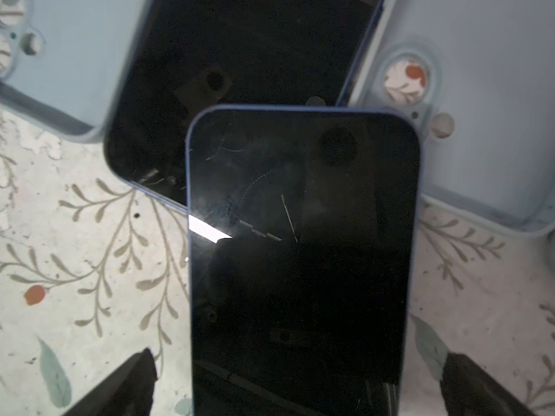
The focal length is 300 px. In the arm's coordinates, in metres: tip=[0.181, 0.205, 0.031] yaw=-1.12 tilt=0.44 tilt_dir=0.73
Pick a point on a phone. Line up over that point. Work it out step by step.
Phone: at (302, 179)
Spot straight below the gripper: (302, 373)
Offset right in the picture ≈ 0.000 m
Offset up in the picture ≈ 0.058 m
Picture right, in the arm's axes = (cos(yaw), sin(yaw)) = (cos(-1.12), sin(-1.12)) = (0.436, -0.900)
Picture up, in the arm's axes = (-sin(yaw), cos(yaw)) = (0.900, 0.436)
Move = offset right × picture right + offset up × picture up = 0.000 × (0.436, -0.900) + 0.058 × (0.900, 0.436) = (0.052, 0.025) m
New position = tip + move = (0.181, 0.205) + (0.052, 0.025) = (0.233, 0.230) m
Length of the move = √(0.052² + 0.025²) = 0.058 m
Lined up to begin with (within 0.02 m)? 0.058 ≥ 0.02, so no
